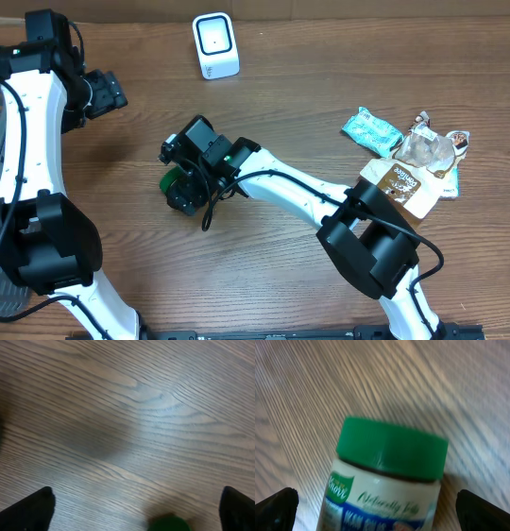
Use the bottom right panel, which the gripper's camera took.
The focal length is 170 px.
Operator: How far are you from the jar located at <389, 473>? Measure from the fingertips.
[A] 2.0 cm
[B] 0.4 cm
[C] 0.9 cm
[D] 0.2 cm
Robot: [A] 2.0 cm
